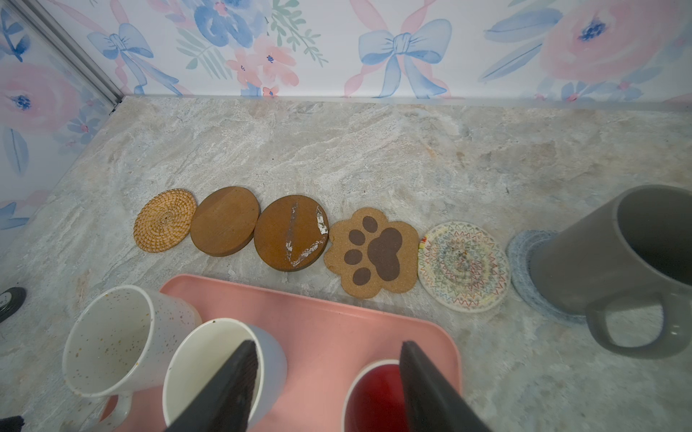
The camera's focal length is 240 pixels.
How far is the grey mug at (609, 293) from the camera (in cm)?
19.5
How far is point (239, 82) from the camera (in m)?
0.519
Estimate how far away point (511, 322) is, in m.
0.273
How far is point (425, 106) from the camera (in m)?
0.442
